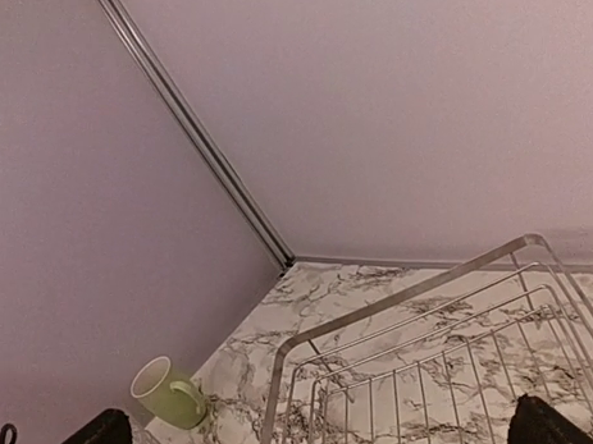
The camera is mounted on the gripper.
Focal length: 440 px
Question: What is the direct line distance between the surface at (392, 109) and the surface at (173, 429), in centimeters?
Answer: 58.5

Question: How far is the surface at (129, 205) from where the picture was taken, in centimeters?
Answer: 77.5

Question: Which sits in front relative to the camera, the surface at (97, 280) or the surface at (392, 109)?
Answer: surface at (392, 109)

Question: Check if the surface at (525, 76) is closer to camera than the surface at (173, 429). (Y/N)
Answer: Y

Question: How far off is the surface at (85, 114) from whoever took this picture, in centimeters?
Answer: 72.4

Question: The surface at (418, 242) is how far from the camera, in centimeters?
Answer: 65.9

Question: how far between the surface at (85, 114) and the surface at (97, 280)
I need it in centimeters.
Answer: 30.0

